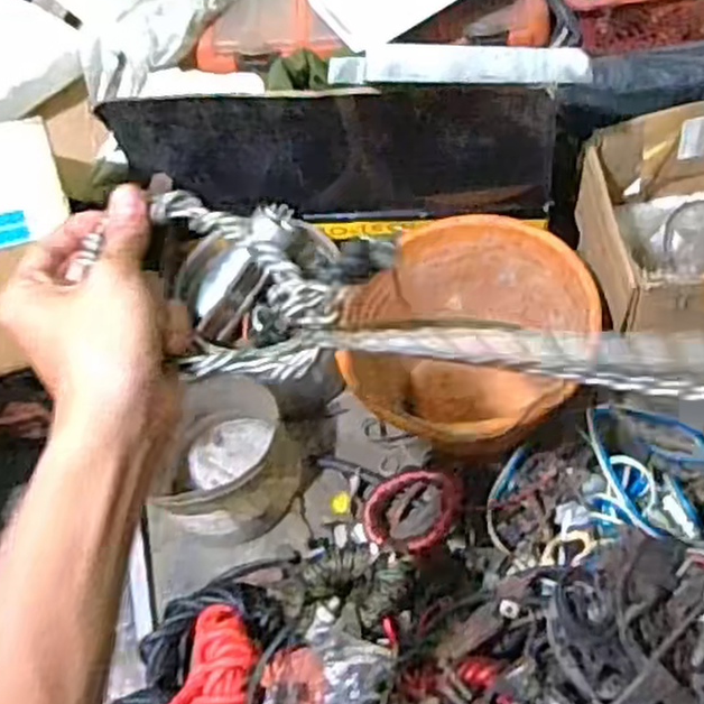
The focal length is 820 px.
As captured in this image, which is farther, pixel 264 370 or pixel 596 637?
pixel 596 637

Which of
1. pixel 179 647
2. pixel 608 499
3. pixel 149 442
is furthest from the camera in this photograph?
pixel 179 647

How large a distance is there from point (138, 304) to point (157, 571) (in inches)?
22.49

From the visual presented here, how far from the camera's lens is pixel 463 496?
837 mm

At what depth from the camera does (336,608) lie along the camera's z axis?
0.779 meters

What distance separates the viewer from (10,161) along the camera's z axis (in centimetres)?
68.1

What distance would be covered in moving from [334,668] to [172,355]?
1.354 feet

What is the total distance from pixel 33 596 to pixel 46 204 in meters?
0.425

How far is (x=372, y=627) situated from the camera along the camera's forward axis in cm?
77.4

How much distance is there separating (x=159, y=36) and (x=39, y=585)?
2.174ft

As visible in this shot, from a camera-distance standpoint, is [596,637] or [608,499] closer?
[596,637]

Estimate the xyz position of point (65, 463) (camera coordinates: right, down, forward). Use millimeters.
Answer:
(-120, 45, 377)

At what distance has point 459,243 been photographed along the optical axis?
87.2cm

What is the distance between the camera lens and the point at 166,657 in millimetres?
837

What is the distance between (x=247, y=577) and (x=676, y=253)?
0.584 m

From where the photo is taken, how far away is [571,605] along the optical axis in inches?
27.78

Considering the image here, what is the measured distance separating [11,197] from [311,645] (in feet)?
1.473

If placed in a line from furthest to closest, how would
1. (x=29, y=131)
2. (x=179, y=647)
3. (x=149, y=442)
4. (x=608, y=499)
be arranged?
1. (x=179, y=647)
2. (x=608, y=499)
3. (x=29, y=131)
4. (x=149, y=442)

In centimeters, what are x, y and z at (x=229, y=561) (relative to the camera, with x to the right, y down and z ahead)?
(-11.9, 20.6, 88.5)

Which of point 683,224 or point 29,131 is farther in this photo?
point 683,224

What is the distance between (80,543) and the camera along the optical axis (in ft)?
1.206

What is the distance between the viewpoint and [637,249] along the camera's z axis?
928 millimetres

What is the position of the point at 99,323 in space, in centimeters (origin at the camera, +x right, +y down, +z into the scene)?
(-11.4, -1.5, 39.5)
